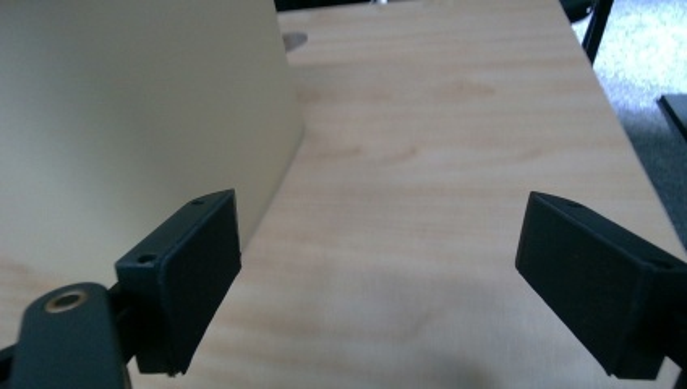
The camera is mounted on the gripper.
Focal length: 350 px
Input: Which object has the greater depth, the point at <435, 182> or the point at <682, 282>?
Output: point at <435, 182>
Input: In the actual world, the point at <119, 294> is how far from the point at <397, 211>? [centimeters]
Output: 12.9
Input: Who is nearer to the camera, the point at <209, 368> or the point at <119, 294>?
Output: point at <119, 294>
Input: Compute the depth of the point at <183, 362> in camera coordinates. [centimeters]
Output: 6.8
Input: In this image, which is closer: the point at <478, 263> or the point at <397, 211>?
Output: point at <478, 263>
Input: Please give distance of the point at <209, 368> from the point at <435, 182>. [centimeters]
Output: 13.2
